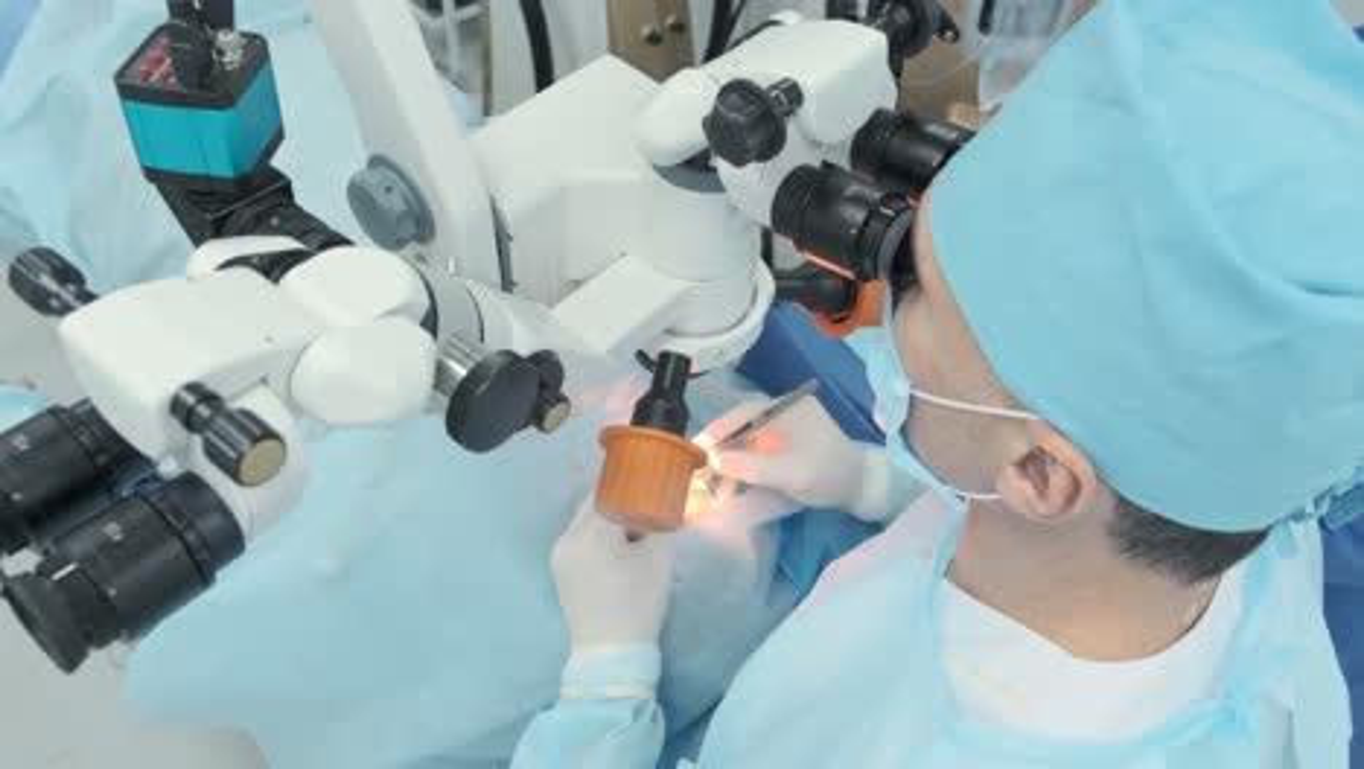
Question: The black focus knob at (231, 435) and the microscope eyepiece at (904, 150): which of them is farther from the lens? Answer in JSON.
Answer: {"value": "microscope eyepiece"}

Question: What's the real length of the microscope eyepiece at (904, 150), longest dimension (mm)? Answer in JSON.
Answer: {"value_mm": 68}

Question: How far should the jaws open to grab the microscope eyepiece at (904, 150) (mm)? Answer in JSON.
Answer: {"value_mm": 45}

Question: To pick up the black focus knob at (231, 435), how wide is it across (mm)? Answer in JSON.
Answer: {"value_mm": 28}

